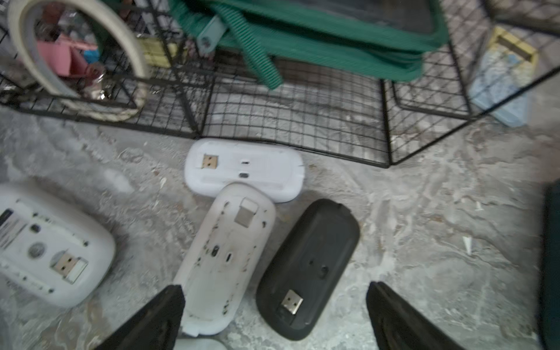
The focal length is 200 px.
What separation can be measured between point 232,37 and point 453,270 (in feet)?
0.918

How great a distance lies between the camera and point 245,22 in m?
0.113

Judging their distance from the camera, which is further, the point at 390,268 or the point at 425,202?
the point at 425,202

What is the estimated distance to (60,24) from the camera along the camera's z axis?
180 mm

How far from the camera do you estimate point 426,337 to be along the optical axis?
0.061 meters

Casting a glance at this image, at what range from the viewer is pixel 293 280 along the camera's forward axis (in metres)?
0.160

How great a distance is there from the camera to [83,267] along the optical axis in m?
0.142

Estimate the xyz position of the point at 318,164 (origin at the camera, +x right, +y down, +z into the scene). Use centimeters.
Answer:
(4.8, -1.4, 21.6)

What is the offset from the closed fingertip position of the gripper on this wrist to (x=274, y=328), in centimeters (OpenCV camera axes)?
(-0.1, 5.8, 5.7)

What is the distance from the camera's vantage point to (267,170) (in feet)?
0.592

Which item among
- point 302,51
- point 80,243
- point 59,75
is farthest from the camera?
point 59,75

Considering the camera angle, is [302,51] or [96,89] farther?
[96,89]

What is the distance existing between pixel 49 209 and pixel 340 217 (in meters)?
0.233

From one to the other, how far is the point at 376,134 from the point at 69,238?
303 millimetres

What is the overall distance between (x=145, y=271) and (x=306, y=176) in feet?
0.552

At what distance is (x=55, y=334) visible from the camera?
0.147 meters

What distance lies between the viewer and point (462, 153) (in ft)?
0.805

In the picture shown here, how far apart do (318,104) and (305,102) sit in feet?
0.053

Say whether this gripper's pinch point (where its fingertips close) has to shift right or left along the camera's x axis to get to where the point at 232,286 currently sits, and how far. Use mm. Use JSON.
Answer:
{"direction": "left", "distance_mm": 33}

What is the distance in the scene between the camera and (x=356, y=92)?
250 mm

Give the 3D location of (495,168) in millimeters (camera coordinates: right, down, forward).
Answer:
(277, -12, 246)

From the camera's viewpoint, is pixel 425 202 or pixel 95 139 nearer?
pixel 95 139

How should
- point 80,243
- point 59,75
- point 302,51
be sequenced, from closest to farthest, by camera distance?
point 302,51 < point 80,243 < point 59,75

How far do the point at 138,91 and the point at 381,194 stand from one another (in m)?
0.257

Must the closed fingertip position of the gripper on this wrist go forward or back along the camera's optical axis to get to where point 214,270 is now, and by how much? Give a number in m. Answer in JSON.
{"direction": "forward", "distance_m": 0.054}

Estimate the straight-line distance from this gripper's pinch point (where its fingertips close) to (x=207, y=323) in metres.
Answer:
0.086

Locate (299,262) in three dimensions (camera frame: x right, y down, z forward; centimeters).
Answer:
(2.0, 6.6, 16.4)
